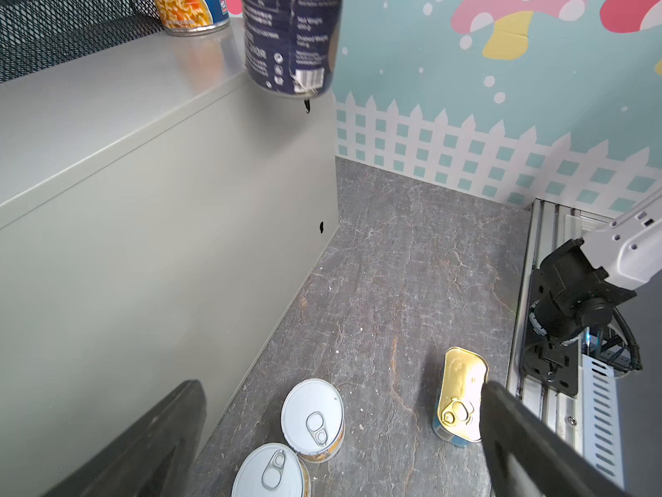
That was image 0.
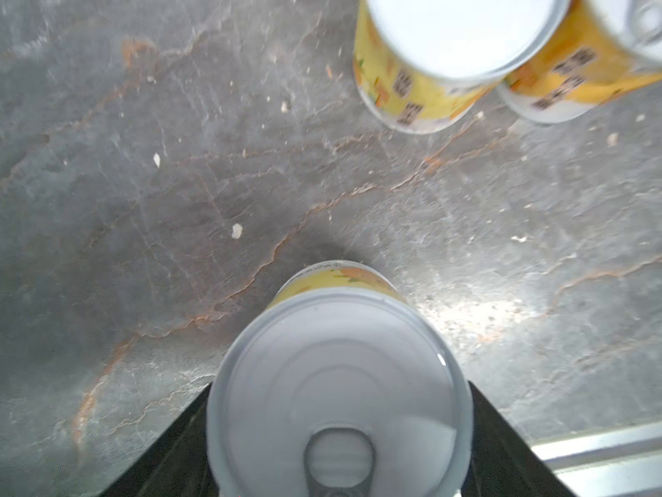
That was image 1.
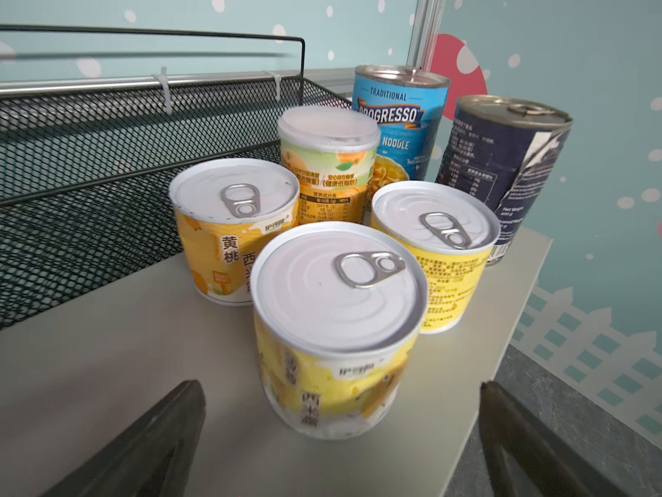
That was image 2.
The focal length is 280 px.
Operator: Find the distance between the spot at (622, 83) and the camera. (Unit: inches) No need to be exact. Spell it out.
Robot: fifteen inches
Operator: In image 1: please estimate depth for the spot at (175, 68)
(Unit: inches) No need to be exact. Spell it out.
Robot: six inches
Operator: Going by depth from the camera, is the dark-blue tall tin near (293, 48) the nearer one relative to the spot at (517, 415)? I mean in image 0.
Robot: no
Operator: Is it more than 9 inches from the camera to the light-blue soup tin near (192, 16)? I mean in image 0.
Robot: yes
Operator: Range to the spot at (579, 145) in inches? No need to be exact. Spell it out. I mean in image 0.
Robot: twenty-one inches
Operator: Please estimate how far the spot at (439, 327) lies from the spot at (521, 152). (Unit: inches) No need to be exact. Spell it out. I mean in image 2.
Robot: five inches
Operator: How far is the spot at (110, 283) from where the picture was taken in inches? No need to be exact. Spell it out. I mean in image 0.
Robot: eight inches
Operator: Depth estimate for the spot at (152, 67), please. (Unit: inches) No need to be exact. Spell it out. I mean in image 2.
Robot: twelve inches
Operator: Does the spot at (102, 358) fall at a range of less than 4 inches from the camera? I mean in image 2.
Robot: no
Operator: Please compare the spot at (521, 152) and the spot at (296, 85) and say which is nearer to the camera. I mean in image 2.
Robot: the spot at (521, 152)
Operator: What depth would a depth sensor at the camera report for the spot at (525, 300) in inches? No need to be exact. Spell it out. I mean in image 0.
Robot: nineteen inches
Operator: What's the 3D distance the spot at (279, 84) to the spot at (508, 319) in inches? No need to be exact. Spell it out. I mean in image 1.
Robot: seven inches
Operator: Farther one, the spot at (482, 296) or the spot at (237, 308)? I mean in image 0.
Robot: the spot at (482, 296)
